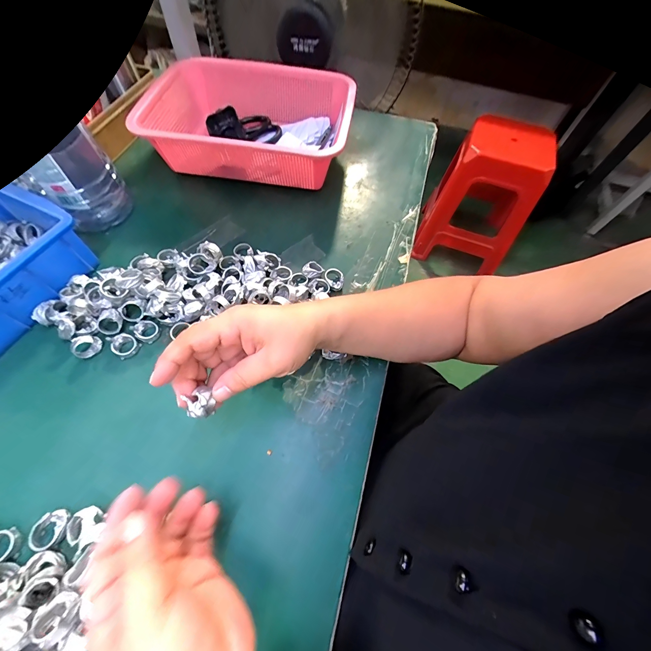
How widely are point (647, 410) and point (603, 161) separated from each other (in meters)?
2.189

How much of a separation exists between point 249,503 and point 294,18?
27.46 inches

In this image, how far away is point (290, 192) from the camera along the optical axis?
0.457 meters

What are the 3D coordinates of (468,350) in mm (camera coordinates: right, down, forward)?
(158, 27, 327)

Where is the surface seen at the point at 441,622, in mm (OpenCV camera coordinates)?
(59, 152, 152)

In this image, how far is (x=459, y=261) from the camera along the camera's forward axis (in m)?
1.323

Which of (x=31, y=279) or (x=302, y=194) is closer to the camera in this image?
(x=31, y=279)

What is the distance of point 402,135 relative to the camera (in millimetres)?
521

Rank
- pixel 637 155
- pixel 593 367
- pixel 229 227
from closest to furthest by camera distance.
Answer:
pixel 593 367 → pixel 229 227 → pixel 637 155

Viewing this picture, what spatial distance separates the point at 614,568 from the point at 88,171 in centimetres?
56.8

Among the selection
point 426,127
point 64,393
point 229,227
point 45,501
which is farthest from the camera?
point 426,127

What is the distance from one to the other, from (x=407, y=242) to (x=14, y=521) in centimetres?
50.6

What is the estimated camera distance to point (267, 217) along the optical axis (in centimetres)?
44.6

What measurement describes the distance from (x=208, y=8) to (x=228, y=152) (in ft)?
1.154

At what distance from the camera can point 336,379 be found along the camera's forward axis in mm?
324

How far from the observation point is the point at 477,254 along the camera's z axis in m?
1.243

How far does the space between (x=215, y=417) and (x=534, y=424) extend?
0.875ft

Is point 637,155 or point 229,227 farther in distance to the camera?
point 637,155

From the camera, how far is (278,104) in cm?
52.5

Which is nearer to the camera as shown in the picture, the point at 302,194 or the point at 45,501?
the point at 45,501

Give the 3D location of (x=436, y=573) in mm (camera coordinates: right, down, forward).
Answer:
(62, 139, 167)

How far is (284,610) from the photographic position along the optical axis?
24.1 cm

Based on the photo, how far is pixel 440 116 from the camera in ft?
5.896
